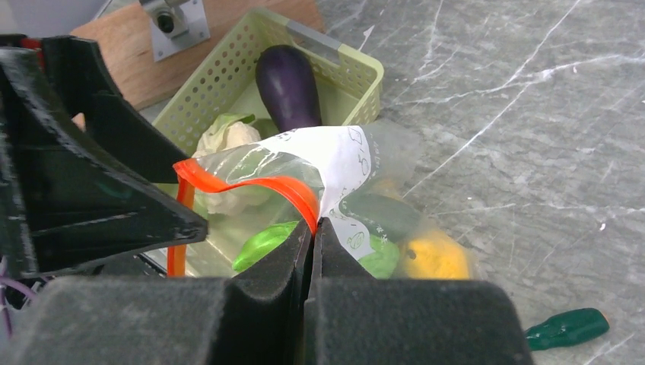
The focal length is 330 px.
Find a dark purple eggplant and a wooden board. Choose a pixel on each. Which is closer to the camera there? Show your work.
Dark purple eggplant: pixel (285, 80), depth ≈ 38.9 cm
Wooden board: pixel (148, 80), depth ≈ 51.9 cm
Comparison: 38.9 < 51.9
Answer: dark purple eggplant
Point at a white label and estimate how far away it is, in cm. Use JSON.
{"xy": [332, 147], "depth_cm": 15.3}
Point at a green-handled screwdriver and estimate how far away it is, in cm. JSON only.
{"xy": [581, 325], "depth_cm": 29.4}
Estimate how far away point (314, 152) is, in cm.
15.0
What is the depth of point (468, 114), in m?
0.399
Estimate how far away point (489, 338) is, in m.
0.029
